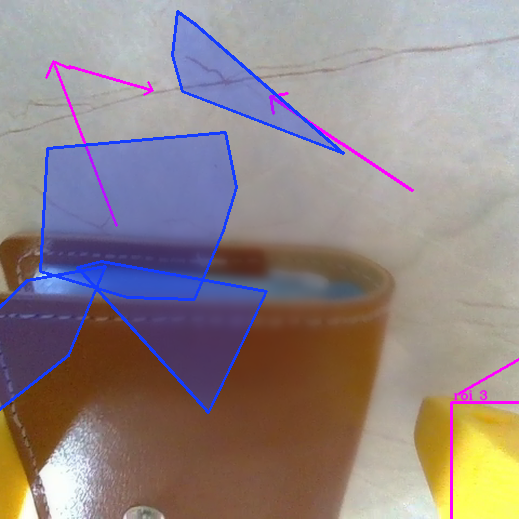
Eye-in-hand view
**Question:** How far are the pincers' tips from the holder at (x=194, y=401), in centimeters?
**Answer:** 2.1 cm

